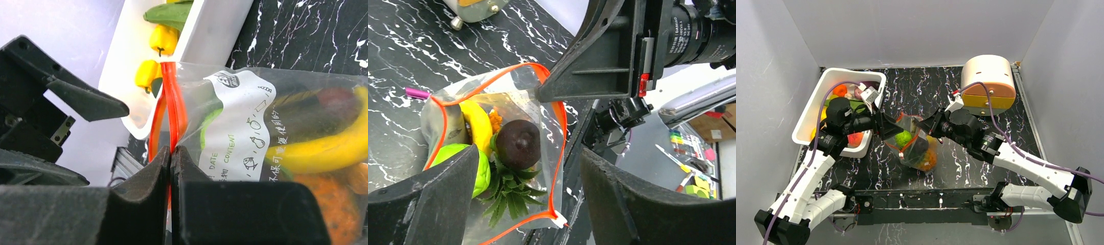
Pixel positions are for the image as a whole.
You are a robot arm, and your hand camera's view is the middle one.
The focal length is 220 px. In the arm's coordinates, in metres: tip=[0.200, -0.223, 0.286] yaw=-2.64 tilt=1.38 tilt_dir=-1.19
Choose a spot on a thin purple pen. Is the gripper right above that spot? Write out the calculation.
Thin purple pen: at (417, 92)
Spot straight below the gripper: (445, 201)
Gap right in the picture ≈ -0.083 m
Gap up in the picture ≈ 0.180 m
Picture right, in the arm's axes = (cos(yaw), sin(yaw)) = (cos(-2.64), sin(-2.64)) = (-0.877, -0.481)
Picture up, in the arm's axes = (-sin(yaw), cos(yaw)) = (0.481, -0.877)
Move = gap right · picture right + gap up · picture up = -0.083 · (-0.877, -0.481) + 0.180 · (0.481, -0.877) = (0.159, -0.118) m
Goal = tip + move = (0.200, -0.223) + (0.159, -0.118) = (0.359, -0.341) m
Distance to move = √(0.159² + (-0.118)²) = 0.198 m
Lined up (within 0.02 m)? 0.198 ≥ 0.02, so no
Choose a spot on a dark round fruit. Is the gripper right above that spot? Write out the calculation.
Dark round fruit: at (518, 144)
Spot straight below the gripper: (445, 201)
Gap right in the picture ≈ 0.013 m
Gap up in the picture ≈ 0.022 m
Picture right, in the arm's axes = (cos(yaw), sin(yaw)) = (cos(-2.64), sin(-2.64)) = (-0.877, -0.481)
Picture up, in the arm's axes = (-sin(yaw), cos(yaw)) = (0.481, -0.877)
Move = gap right · picture right + gap up · picture up = 0.013 · (-0.877, -0.481) + 0.022 · (0.481, -0.877) = (-0.001, -0.026) m
Goal = tip + move = (0.200, -0.223) + (-0.001, -0.026) = (0.199, -0.249) m
Distance to move = √((-0.001)² + (-0.026)²) = 0.026 m
Lined up (within 0.02 m)? 0.026 ≥ 0.02, so no
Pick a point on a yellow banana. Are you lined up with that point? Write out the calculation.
Yellow banana: at (477, 123)
Spot straight below the gripper: (445, 201)
Gap right in the picture ≈ -0.018 m (measured in the arm's xy plane; from this camera angle, the point appears right of the landing spot)
Gap up in the picture ≈ 0.046 m
Picture right, in the arm's axes = (cos(yaw), sin(yaw)) = (cos(-2.64), sin(-2.64)) = (-0.877, -0.481)
Picture up, in the arm's axes = (-sin(yaw), cos(yaw)) = (0.481, -0.877)
Move = gap right · picture right + gap up · picture up = -0.018 · (-0.877, -0.481) + 0.046 · (0.481, -0.877) = (0.038, -0.032) m
Goal = tip + move = (0.200, -0.223) + (0.038, -0.032) = (0.238, -0.255) m
Distance to move = √(0.038² + (-0.032)²) = 0.050 m
Lined up (within 0.02 m)? 0.050 ≥ 0.02, so no
